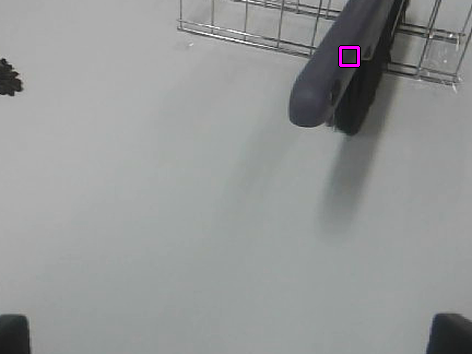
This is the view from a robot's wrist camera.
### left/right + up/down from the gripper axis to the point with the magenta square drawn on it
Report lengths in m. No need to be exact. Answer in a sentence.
To center the point with the magenta square drawn on it on the tool axis, the gripper moves 0.08 metres right and 0.04 metres up.

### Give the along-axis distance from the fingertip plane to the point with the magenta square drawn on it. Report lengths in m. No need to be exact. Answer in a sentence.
Along the tool axis, the point with the magenta square drawn on it sits beyond the tool tip by 0.27 metres.

